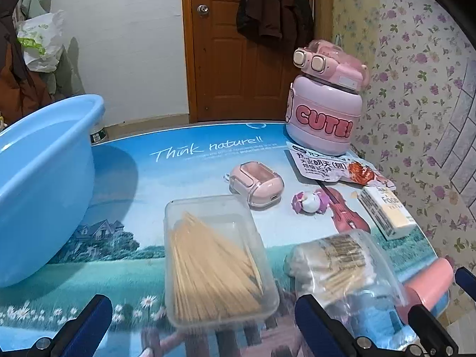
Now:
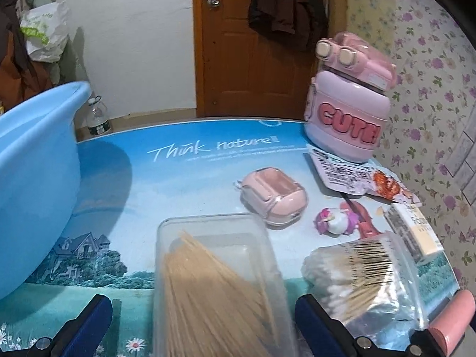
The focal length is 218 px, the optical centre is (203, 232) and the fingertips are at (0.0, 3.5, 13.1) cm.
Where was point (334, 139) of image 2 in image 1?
[311, 136]
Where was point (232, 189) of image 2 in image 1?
[222, 181]
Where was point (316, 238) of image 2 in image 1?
[293, 216]
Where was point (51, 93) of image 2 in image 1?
[61, 105]
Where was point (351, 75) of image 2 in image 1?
[324, 79]
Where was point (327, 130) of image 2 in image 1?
[305, 128]
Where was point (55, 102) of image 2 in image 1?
[68, 113]
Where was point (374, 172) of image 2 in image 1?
[350, 162]
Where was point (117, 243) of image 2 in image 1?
[129, 225]
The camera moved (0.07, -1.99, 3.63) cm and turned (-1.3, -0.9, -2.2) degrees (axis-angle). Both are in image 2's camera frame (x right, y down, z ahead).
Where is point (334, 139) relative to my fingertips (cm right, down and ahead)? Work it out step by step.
Match in image 1: (311, 136)
Lens distortion: too large to triangulate
Estimated depth ≈ 19.9 cm
Right of the camera ≈ 14.9 cm
Down from the camera ≈ -10.5 cm
Offset = (right, down, depth) - fingertips = (14.9, -10.5, 19.9) - (0.0, 3.5, 13.1) = (14.9, -14.0, 6.8) cm
Between the fingers? no
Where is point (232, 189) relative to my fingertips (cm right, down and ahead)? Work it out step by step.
Match in image 1: (222, 181)
Lens distortion: too large to triangulate
Estimated depth ≈ 18.0 cm
Right of the camera = (x - centre x) * depth / focal length = (232 - 203) * 18.0 / 218 = 2.4 cm
Down from the camera = (y - centre y) * depth / focal length = (189 - 232) * 18.0 / 218 = -3.6 cm
Offset = (right, down, depth) - fingertips = (2.4, -3.6, 18.0) - (0.0, 3.5, 13.1) = (2.4, -7.1, 4.9) cm
Between the fingers? no
